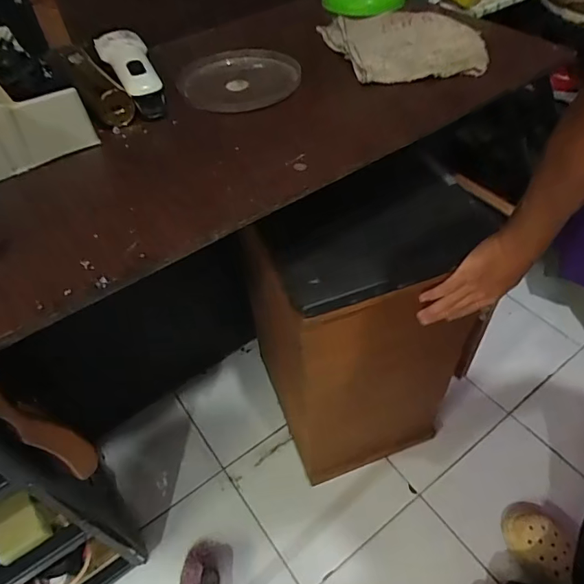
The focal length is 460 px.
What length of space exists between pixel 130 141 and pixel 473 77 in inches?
14.45

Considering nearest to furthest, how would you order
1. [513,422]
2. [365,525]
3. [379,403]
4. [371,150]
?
1. [371,150]
2. [379,403]
3. [365,525]
4. [513,422]

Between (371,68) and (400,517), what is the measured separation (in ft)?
2.736

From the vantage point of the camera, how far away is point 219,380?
3.756 feet

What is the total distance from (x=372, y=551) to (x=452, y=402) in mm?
368

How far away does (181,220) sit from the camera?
366 millimetres

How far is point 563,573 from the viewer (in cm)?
79.4

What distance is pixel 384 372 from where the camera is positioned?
0.747 m

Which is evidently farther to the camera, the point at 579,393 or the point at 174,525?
the point at 579,393

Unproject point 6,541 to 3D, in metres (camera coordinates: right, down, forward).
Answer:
(-0.412, 0.359, 0.667)

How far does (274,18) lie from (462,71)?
346 mm

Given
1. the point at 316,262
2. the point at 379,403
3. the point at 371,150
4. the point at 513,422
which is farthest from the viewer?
the point at 513,422

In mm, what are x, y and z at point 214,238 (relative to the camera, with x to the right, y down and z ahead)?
(-59, -41, 352)

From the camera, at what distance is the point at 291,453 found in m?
1.033

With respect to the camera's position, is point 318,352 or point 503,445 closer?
point 318,352

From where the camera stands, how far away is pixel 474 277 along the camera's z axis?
574mm

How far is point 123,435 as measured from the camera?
1088 millimetres

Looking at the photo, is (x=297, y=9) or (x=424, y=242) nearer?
(x=424, y=242)

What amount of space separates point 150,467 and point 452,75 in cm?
96.0

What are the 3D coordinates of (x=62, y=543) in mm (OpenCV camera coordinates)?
(-336, 367, 676)

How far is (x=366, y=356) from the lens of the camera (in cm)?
69.6

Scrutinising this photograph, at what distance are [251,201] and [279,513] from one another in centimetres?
78.3

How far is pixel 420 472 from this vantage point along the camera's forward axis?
3.233 ft
